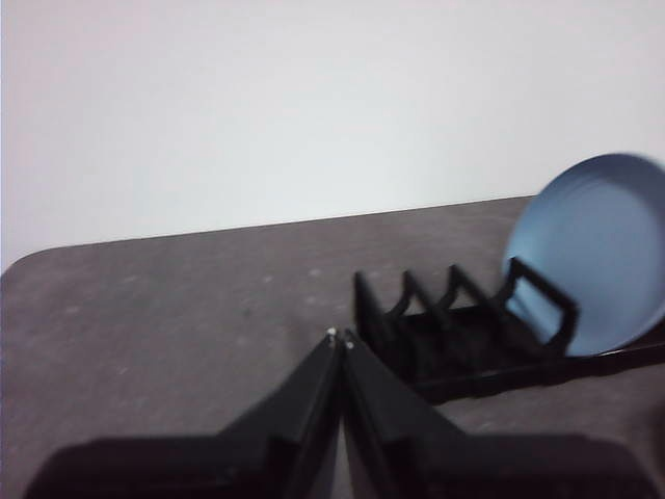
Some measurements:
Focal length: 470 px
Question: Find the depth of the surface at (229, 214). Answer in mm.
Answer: 807 millimeters

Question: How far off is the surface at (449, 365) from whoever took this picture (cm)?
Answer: 43.5 centimeters

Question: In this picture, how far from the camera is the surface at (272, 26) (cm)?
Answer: 70.9 centimeters

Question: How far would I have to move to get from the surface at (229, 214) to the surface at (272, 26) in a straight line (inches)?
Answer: 12.0 inches

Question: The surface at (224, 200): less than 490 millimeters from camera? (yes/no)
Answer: no

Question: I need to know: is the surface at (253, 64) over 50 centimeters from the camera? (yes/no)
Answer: yes

